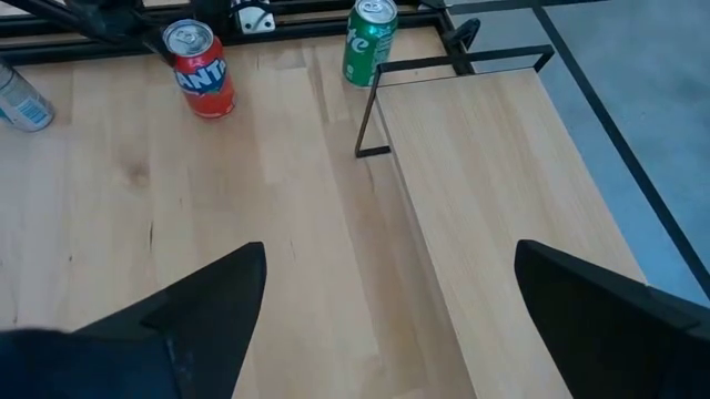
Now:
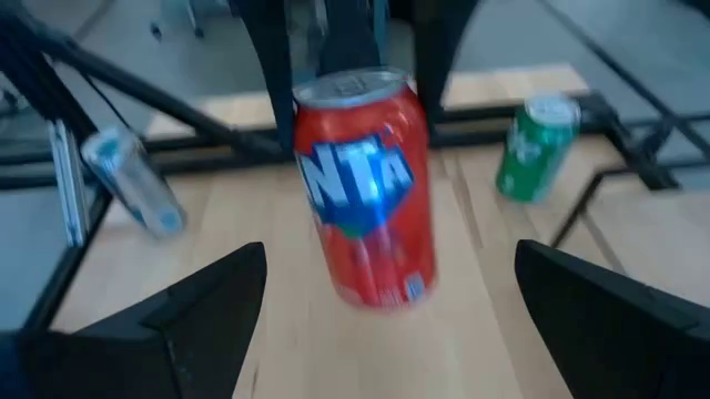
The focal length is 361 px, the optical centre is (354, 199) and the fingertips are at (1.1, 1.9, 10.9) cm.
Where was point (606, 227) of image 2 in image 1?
[385, 109]
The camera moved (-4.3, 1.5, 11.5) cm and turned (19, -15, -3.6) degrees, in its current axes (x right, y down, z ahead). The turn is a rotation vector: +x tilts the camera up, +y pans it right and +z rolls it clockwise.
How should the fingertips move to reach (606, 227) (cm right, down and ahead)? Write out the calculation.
In image 1: (385, 109)
Lens distortion: small
Without the rotation = (385, 109) rotated by (-19, 15, 3.6) degrees = (485, 235)
Parallax in x = 485 - 606 = -121 px
Pixels from centre = 485 - 354 = 131 px
Depth = (focal length × move right - pixels from centre × move ahead) / parallax = (361 × (-4.3) - 131 × 11.5) / (-121) = (-1552.3 - 1506.5) / (-121) = -3058.8 / (-121) = 25.3 cm
Right of the camera ≈ 17.9 cm
Down from the camera ≈ 2.0 cm
From the fingertips = (right, down, depth) - fingertips = (17.9, 2.0, 25.3) - (1.1, 1.9, 10.9) = (16.8, 0.1, 14.4) cm
Between the fingers? no
